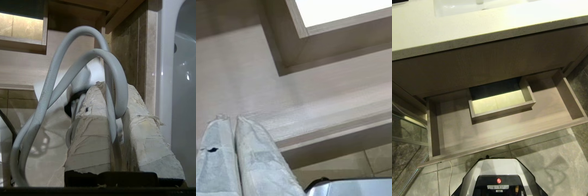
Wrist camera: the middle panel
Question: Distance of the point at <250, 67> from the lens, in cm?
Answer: Approx. 76.4 centimetres.

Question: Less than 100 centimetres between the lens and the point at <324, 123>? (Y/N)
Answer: Y.

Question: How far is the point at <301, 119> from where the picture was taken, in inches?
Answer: Approx. 29.7 inches.

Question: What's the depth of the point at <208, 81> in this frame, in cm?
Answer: Approx. 73.1 centimetres.

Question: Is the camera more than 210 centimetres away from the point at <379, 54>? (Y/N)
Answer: N.

